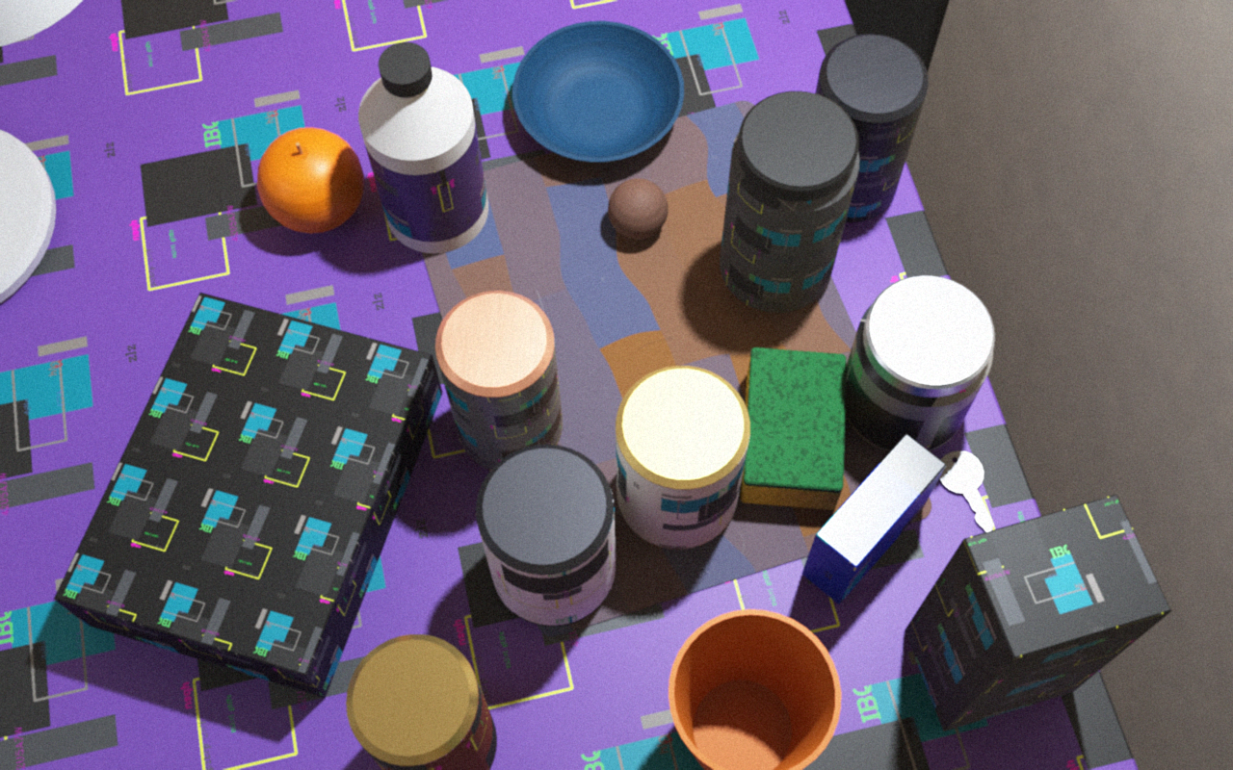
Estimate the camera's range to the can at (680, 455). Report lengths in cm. The depth is 78.3 cm.
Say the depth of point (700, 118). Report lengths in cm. It's roughly 100.8 cm from the lens.
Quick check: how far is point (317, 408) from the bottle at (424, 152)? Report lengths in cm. The distance is about 16.5 cm.
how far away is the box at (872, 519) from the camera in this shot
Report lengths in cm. 80.6 cm, roughly.
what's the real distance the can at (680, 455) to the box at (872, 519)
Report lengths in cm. It comes to 11.6 cm.
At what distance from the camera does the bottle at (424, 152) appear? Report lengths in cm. Approximately 86.2 cm.
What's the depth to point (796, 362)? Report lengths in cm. Roughly 88.8 cm.
